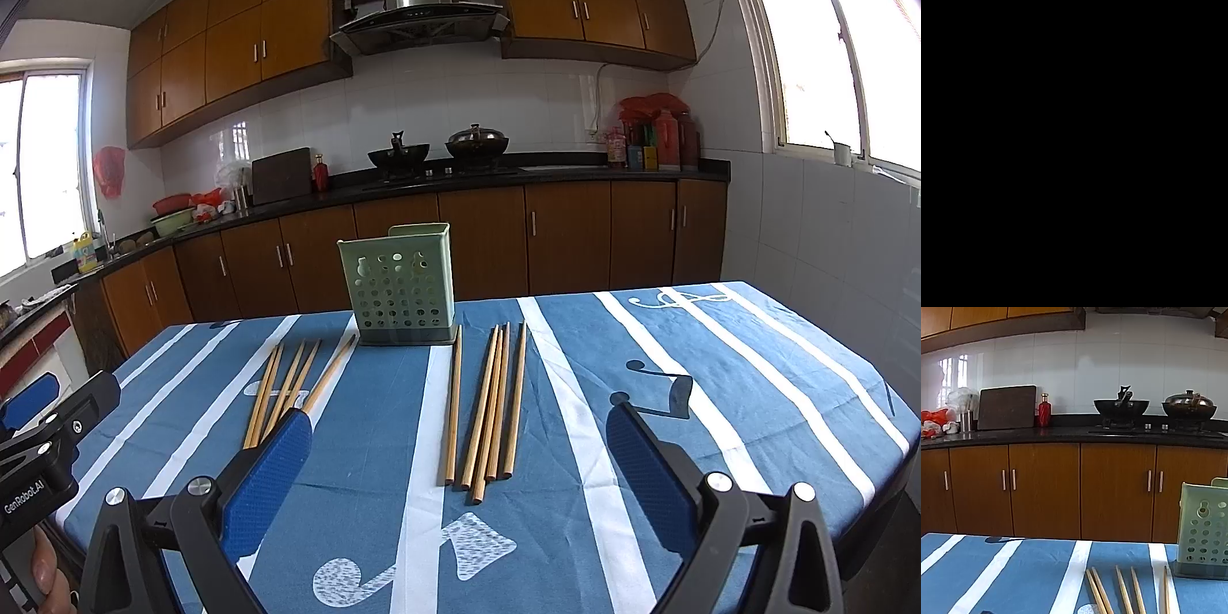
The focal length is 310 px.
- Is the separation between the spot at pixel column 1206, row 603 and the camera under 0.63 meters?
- Yes.
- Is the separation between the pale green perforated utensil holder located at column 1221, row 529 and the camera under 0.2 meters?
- No.
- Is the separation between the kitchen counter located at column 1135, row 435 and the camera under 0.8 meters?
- No.
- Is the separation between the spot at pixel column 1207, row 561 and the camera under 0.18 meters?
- No.
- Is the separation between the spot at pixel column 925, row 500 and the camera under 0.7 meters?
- No.
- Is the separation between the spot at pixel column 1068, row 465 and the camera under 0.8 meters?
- No.
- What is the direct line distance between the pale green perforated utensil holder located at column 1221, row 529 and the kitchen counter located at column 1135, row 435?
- 1.14 meters.
